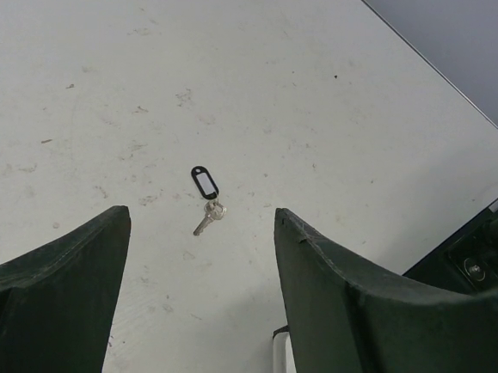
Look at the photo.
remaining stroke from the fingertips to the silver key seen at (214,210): 0.163 m
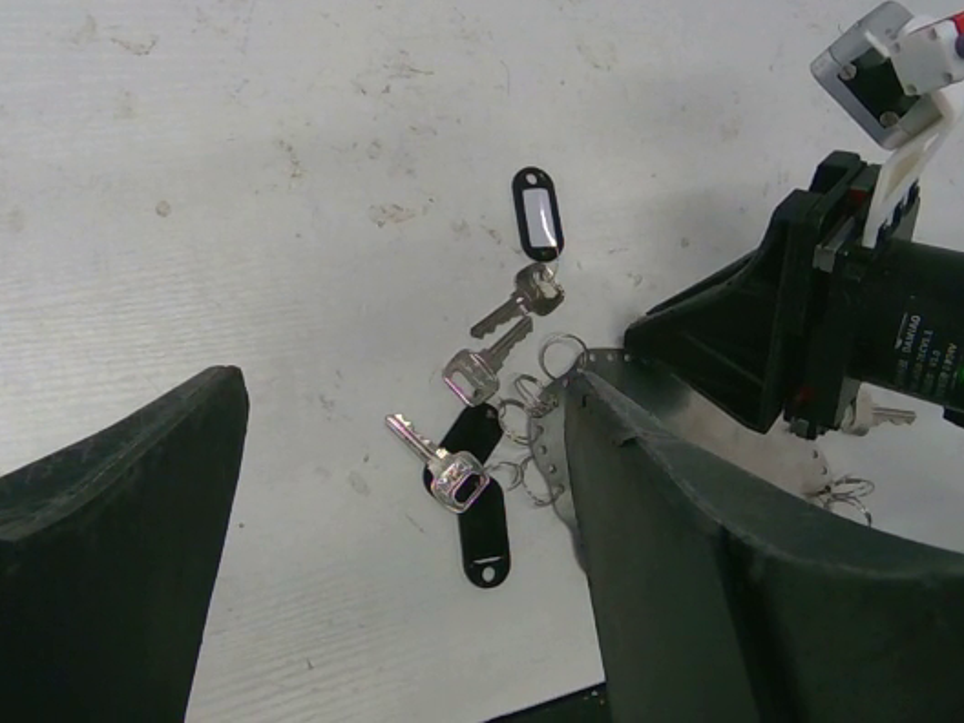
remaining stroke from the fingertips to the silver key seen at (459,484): 0.074 m
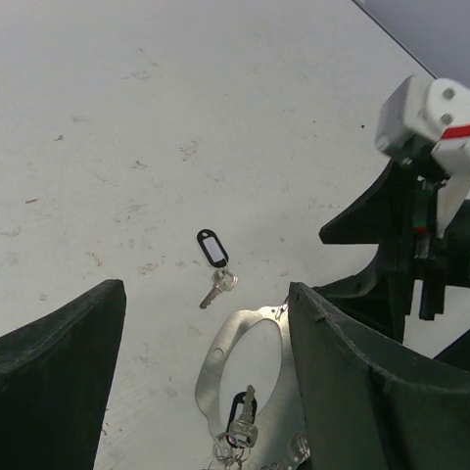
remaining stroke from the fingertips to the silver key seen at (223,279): 0.166 m
